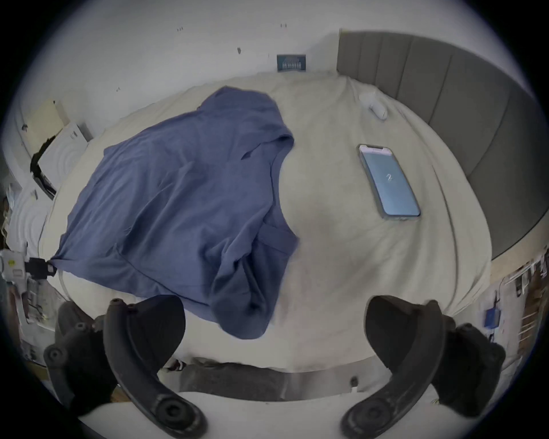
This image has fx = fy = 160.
Estimate the distance from the camera to the point at <200, 253>. [mm] Roughly is fine.
=> I'd say 198mm.
Please tell me whether the point at <239, 324> or the point at <186, 306> is farther from the camera.
=> The point at <186, 306> is further away.
What's the distance from my viewpoint to the point at <329, 134> in mm? Roughly is fine.
=> Approximately 241mm.
